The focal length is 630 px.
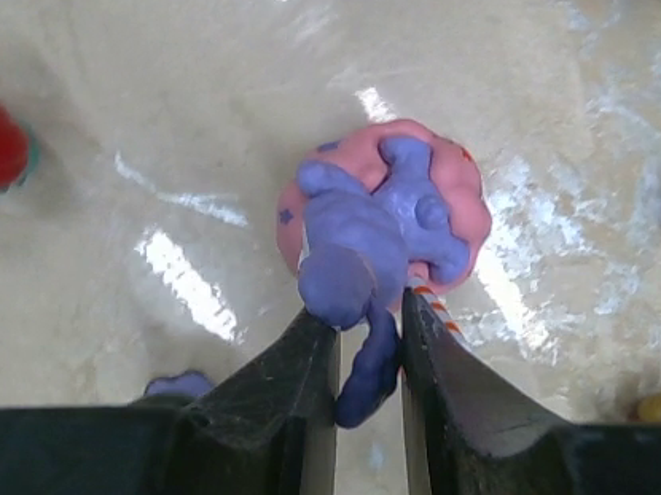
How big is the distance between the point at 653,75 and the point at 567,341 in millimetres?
97

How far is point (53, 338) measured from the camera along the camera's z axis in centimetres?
20.8

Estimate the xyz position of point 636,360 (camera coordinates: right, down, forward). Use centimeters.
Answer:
(11.1, 4.1, 22.1)

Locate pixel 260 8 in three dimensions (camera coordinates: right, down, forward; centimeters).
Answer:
(-2.2, -7.5, 19.6)

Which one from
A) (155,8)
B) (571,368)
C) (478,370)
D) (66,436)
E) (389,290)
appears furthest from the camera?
(571,368)

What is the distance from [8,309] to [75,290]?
22mm

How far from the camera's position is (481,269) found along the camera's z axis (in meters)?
0.213

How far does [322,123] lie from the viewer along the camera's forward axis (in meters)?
0.202

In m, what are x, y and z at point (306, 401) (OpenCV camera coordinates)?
(-0.003, 0.020, 0.083)

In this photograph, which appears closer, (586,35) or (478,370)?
(478,370)

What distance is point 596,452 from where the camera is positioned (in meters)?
0.032

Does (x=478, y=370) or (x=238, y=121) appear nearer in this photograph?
(x=478, y=370)

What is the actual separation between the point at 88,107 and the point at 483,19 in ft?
0.422

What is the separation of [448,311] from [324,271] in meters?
0.086

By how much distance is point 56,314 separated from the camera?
8.13 inches

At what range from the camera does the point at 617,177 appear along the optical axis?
0.691 ft

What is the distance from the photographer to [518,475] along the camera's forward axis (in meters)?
0.037

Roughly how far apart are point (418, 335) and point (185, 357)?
12.1cm

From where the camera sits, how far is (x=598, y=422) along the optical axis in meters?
0.033

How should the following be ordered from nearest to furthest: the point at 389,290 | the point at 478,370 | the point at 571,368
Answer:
the point at 478,370, the point at 389,290, the point at 571,368

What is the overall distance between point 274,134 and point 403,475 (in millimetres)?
126

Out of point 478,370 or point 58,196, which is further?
point 58,196

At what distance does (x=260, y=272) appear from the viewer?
0.208 meters
